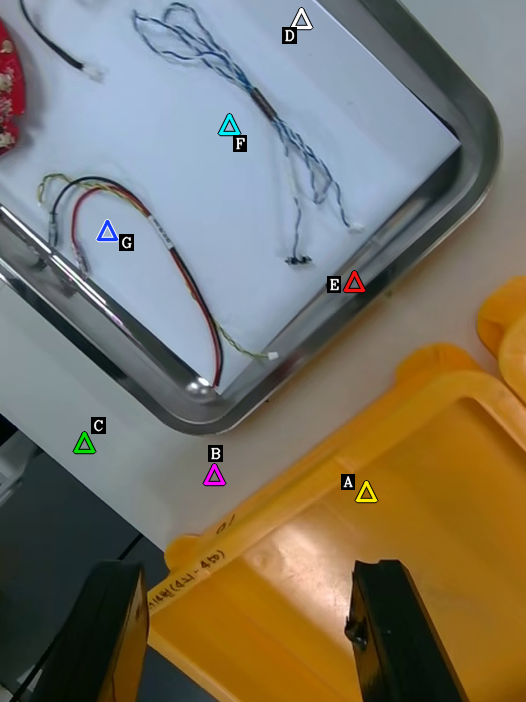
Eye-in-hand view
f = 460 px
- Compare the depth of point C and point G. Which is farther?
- point C
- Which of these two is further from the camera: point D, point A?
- point A
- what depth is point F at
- 27 centimeters
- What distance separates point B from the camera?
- 36 centimeters
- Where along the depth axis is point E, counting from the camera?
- 27 centimeters
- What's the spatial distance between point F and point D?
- 6 centimeters
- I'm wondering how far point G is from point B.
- 20 centimeters
